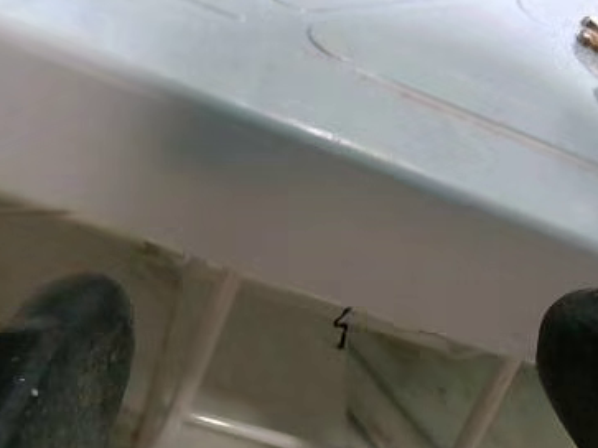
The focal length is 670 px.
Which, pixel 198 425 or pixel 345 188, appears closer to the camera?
pixel 345 188

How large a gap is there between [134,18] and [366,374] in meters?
0.907

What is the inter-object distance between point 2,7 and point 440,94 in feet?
0.328

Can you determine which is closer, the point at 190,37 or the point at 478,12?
the point at 190,37

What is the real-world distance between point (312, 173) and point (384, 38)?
0.204 ft

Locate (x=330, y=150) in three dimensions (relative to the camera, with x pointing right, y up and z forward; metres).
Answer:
(0.006, 0.015, 0.134)

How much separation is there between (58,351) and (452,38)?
0.514ft

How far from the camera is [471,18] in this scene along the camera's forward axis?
212 millimetres

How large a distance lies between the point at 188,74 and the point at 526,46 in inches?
4.88

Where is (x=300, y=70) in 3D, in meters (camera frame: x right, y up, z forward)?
(0.000, 0.034, 0.150)

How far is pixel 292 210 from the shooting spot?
0.138m

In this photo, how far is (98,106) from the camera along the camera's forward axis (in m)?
0.129

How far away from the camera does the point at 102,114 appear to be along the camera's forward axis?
130 mm

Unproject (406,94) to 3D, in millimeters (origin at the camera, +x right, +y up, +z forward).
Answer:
(25, 31, 161)

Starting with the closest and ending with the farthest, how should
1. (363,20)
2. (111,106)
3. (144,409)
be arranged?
(111,106) < (363,20) < (144,409)

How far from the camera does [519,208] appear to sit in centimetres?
14.3

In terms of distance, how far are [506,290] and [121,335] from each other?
9.0 centimetres

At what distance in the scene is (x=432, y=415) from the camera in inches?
39.03

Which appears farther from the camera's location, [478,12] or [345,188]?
[478,12]

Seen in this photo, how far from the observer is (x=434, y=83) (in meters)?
0.171

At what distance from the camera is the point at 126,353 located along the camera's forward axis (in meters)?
0.097

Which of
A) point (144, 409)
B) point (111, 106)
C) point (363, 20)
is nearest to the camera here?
point (111, 106)

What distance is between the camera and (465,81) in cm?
17.8
